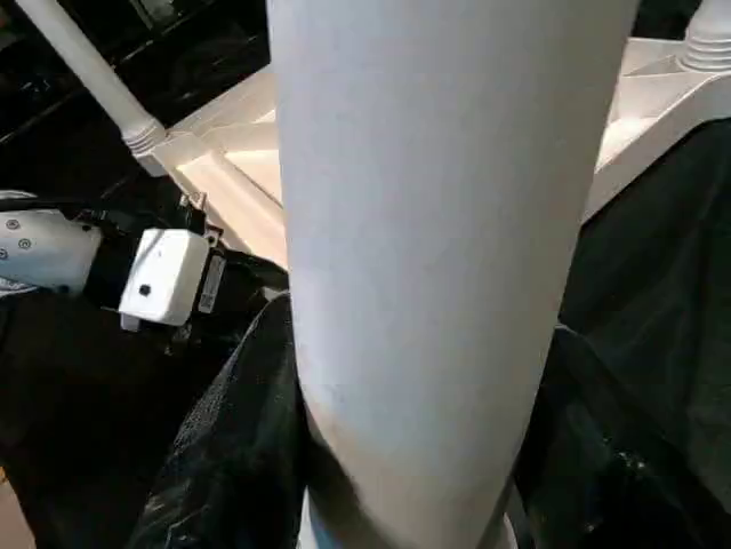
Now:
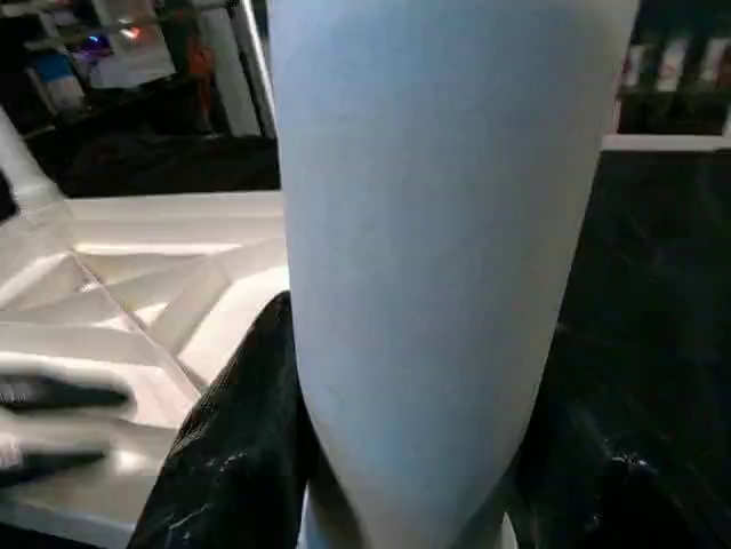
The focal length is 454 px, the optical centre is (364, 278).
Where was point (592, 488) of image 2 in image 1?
on the gripper
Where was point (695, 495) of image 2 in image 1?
on the gripper
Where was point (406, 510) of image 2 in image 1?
[461, 501]
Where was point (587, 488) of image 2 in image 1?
on the gripper
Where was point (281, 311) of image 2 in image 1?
on the gripper
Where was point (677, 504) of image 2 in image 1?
on the gripper
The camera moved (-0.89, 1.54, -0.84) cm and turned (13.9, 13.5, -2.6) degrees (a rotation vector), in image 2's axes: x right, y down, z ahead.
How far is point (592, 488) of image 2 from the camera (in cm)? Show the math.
Match in image 1: it moves with the camera, so can't triangulate
Depth ≈ 6.0 cm
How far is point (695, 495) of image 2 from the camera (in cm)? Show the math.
Match in image 1: it moves with the camera, so can't triangulate
Depth ≈ 5.2 cm
